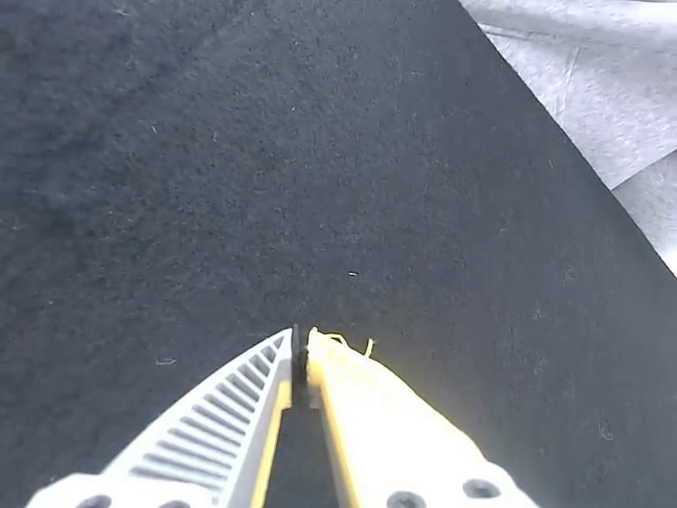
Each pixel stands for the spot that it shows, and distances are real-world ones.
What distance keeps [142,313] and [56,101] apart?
0.08m

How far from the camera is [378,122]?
0.828 feet

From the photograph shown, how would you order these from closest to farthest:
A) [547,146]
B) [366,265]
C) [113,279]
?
1. [113,279]
2. [366,265]
3. [547,146]

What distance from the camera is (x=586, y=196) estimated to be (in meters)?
0.36

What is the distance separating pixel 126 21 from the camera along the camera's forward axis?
18.7 centimetres

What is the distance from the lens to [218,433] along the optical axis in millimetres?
95

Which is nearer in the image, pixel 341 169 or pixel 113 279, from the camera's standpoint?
pixel 113 279

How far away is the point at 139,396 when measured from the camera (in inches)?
6.16

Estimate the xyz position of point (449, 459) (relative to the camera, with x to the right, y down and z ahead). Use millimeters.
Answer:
(22, 37, 86)

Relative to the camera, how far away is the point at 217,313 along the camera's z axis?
7.01 inches

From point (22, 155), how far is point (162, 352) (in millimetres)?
78

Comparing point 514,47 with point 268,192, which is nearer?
point 268,192

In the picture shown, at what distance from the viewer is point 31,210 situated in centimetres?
15.2

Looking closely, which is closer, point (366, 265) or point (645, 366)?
point (366, 265)

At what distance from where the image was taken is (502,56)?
0.34 metres

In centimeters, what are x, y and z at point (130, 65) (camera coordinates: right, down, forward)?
(-7.5, -7.0, 18.3)

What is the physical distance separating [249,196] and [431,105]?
139 mm

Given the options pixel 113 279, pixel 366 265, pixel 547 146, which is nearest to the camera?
pixel 113 279

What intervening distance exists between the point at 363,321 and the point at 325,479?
66 millimetres

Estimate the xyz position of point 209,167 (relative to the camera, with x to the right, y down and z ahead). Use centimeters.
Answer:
(-4.7, -3.3, 19.1)

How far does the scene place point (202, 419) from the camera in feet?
0.32

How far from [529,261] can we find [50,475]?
264 millimetres

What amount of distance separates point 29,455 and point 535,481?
233mm
